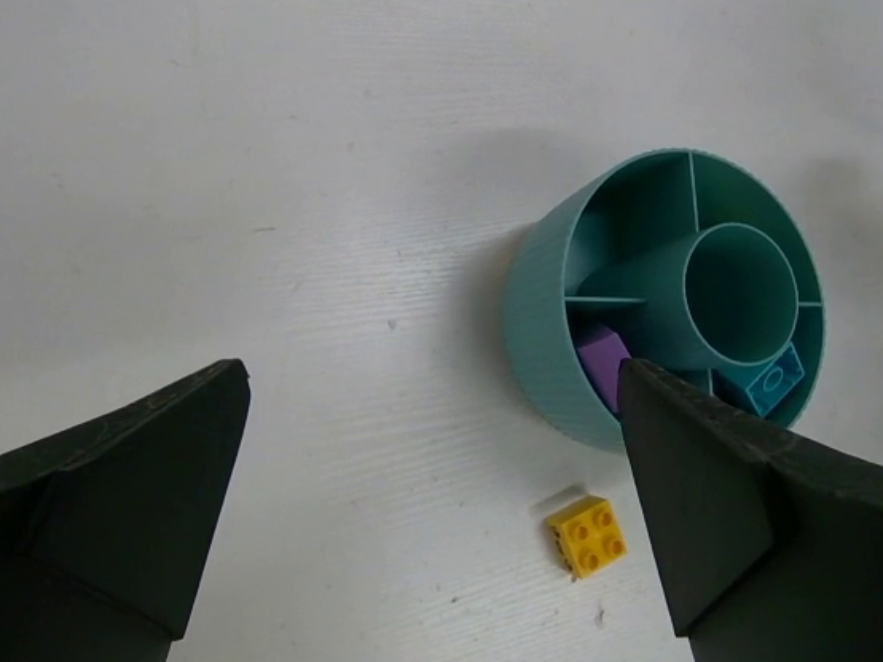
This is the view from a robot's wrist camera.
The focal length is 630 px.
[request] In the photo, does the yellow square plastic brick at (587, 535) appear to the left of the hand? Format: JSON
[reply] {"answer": false}
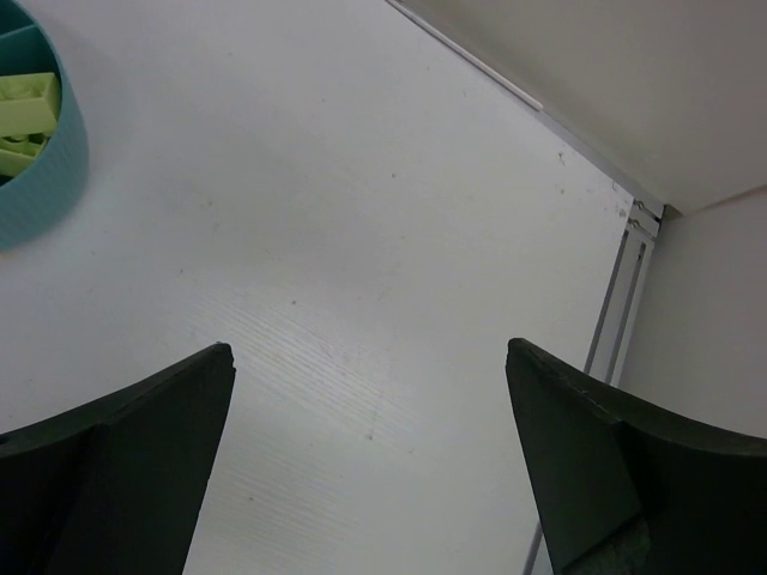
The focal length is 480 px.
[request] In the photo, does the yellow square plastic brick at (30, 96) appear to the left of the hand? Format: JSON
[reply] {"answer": true}
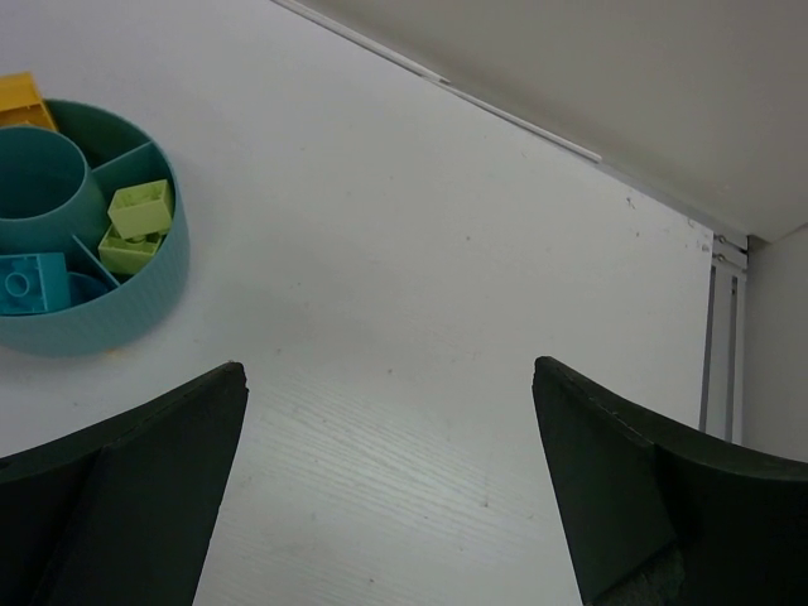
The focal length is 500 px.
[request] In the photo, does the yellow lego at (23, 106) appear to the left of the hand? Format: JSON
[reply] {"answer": true}
